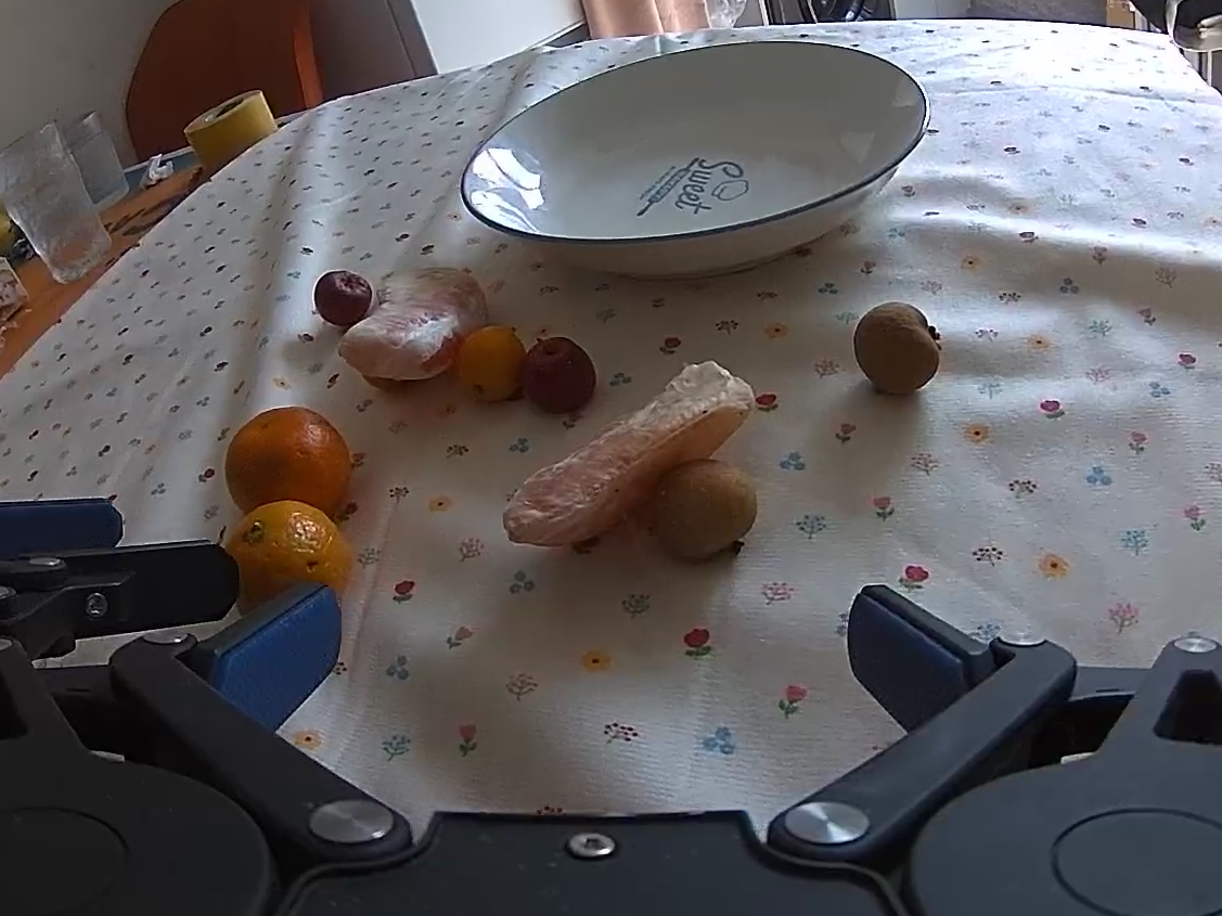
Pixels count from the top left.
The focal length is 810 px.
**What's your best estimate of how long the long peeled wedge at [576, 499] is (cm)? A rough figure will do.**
Roughly 7cm.

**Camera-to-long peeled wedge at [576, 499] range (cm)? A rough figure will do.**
Estimated at 20cm.

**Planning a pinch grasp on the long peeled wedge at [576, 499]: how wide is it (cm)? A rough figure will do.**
I'd put it at 2cm.

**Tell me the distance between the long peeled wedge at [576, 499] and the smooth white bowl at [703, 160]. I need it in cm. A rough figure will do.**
Roughly 24cm in a straight line.

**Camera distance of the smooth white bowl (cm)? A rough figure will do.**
I'd say 38cm.

